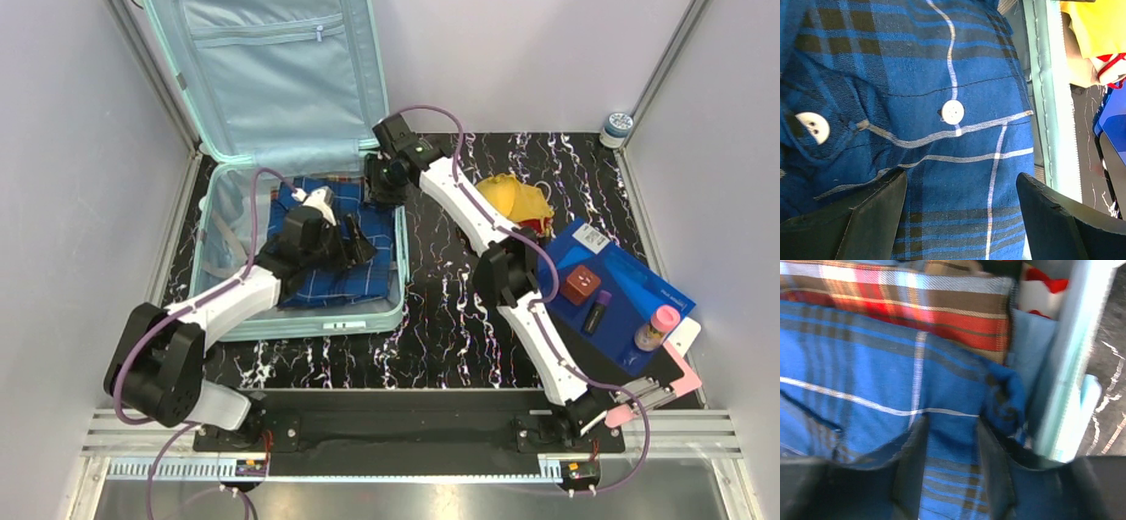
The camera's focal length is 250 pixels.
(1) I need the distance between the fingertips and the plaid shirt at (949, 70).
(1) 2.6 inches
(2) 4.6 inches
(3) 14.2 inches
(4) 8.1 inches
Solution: (1)
